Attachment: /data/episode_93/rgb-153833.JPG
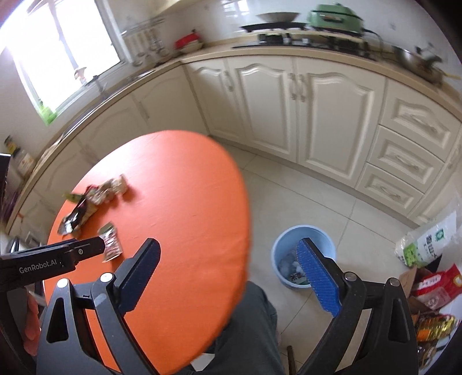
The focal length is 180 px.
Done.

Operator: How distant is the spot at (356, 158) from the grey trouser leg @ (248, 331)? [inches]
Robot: 33.4 inches.
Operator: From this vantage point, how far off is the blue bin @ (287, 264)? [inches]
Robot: 29.2 inches.
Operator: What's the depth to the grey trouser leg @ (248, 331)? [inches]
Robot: 11.3 inches.
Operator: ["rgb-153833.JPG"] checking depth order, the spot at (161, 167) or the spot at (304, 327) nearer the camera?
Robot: The spot at (161, 167).
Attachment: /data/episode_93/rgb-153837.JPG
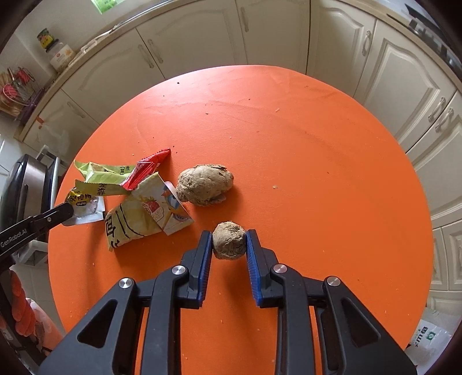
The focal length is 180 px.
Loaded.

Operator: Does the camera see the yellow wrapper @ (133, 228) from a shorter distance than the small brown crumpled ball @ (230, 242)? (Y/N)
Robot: N.
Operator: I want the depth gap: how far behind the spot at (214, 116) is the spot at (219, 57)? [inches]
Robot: 20.9 inches.
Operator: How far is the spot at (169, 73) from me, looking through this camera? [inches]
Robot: 27.9 inches.
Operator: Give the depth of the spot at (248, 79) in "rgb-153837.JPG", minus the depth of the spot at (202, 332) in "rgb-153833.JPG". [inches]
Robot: 2.1 inches.
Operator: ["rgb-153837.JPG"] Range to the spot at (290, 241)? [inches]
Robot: 4.9 inches.
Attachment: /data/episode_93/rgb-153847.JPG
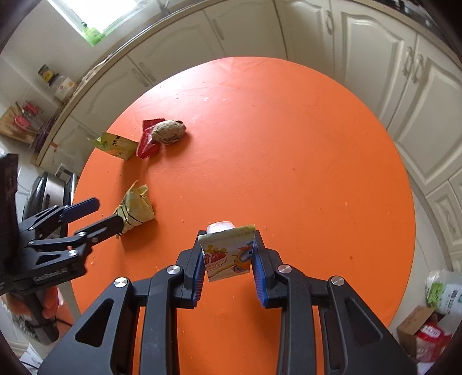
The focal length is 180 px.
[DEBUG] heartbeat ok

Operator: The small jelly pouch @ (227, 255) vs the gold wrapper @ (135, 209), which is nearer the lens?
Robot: The small jelly pouch.
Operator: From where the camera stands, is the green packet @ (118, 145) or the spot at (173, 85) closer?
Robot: The green packet @ (118, 145).
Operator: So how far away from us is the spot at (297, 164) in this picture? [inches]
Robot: 5.9 inches.
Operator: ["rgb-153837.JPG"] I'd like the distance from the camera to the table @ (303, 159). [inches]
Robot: 5.7 inches.
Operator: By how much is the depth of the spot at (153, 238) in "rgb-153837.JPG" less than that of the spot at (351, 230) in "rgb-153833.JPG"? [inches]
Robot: 24.6 inches.
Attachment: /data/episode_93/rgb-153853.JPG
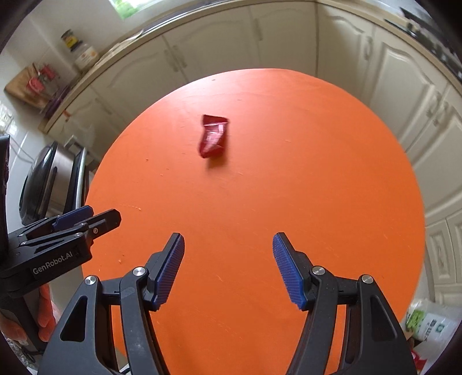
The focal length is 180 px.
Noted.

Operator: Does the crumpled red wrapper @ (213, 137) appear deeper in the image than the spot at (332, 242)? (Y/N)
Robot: Y.
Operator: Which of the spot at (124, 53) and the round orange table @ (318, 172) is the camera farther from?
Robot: The spot at (124, 53).
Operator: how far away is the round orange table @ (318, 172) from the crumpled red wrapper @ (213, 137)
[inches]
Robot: 5.3 inches.
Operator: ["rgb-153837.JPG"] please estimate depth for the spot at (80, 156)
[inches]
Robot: 8.9 inches.
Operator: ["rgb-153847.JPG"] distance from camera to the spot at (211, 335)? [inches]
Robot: 4.7 inches.
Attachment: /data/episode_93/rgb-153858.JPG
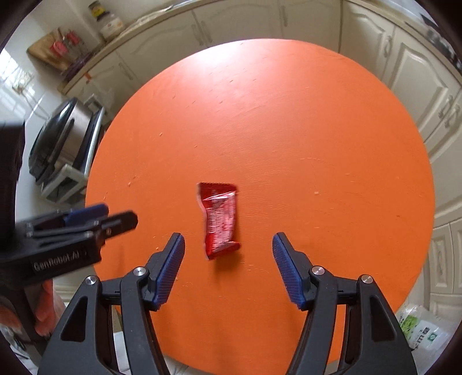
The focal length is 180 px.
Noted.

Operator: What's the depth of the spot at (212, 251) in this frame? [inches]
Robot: 5.7 inches.
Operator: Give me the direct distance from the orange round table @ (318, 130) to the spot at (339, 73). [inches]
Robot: 5.6 inches.
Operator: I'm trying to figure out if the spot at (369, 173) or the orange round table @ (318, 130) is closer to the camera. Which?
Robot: The spot at (369, 173).
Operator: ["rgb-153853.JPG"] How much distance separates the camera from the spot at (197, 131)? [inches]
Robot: 9.9 inches.
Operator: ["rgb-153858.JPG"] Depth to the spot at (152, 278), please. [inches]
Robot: 2.8 inches.
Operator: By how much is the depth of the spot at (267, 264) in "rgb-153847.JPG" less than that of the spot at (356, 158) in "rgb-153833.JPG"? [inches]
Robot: 24.1 inches.
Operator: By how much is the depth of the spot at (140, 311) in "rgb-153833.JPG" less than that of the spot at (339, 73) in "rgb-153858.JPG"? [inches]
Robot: 1.2 inches.
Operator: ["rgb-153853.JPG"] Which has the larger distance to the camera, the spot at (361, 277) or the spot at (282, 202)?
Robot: The spot at (282, 202).
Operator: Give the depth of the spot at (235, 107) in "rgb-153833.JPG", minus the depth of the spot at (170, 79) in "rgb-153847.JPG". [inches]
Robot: 28.9 inches.
